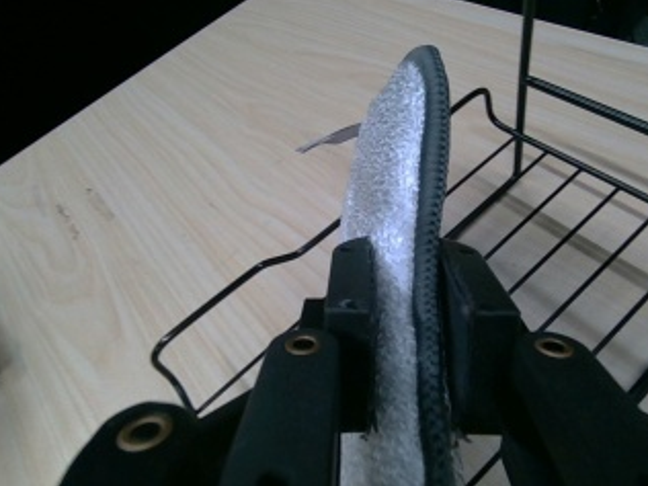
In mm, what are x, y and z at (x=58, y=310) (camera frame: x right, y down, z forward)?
(-162, 42, 286)

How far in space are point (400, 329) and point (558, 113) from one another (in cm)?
22.8

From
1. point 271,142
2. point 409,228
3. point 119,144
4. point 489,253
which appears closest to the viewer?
point 409,228

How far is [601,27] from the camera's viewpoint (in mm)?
1095

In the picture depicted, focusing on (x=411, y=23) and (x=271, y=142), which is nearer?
(x=271, y=142)

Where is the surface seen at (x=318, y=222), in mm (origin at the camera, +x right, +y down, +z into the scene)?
(-2, -12, 262)

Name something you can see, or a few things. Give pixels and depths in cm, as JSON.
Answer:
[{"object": "insole", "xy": [398, 179], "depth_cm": 10.3}]

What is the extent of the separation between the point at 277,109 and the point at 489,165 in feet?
0.544

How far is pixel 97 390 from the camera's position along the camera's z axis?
0.242m

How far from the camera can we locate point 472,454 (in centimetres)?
16.9

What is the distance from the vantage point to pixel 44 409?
9.71 inches

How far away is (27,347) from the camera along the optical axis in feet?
0.907

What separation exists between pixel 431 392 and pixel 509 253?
15.4 cm

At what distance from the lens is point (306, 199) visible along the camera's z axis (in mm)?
275

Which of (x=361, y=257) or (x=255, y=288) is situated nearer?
(x=361, y=257)

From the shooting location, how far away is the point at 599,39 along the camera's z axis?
27.7 cm

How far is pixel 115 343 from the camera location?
0.843 ft
